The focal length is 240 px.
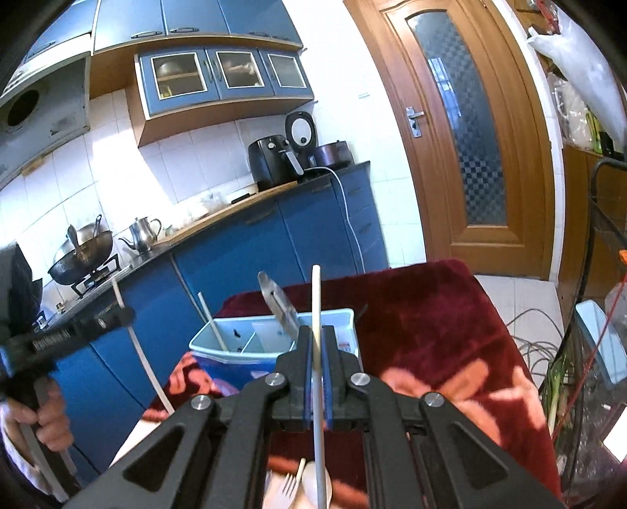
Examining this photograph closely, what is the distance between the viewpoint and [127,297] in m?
0.545

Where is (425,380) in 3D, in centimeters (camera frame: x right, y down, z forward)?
(13.7, 13.3, 25.1)

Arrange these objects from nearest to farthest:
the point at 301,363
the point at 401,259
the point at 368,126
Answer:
1. the point at 301,363
2. the point at 368,126
3. the point at 401,259

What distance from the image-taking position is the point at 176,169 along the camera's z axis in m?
1.040

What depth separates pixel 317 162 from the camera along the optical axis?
1311mm

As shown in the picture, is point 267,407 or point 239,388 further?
point 239,388

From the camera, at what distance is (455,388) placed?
0.740 ft

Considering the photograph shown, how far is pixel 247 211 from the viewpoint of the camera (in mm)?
835

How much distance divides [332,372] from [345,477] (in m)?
0.183

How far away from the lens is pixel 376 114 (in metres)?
1.171

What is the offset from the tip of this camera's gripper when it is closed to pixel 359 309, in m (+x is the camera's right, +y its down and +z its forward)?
(0.079, 0.030, 0.284)

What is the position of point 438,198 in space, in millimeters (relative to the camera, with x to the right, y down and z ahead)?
(711, -422, 1203)

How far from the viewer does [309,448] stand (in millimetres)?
209

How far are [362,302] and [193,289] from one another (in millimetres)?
552

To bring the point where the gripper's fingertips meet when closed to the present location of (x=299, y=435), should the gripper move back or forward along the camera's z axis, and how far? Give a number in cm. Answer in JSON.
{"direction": "forward", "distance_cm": 9.9}

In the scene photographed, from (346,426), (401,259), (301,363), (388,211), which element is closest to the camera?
(346,426)

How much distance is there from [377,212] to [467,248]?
63.4cm

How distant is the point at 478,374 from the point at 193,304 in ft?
2.517

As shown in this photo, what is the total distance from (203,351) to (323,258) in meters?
0.952

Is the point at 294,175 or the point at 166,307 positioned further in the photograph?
the point at 294,175

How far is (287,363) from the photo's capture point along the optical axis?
0.302 feet

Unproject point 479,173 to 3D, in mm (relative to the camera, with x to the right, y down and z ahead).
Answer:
(879, -526, 982)

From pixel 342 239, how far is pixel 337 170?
0.370 meters

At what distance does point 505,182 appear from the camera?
90.3 centimetres

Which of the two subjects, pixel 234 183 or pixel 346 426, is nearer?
pixel 346 426

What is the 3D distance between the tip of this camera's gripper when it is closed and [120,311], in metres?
0.182

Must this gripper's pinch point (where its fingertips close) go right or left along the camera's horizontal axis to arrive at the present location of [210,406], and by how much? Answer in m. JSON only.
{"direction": "left", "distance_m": 0.035}
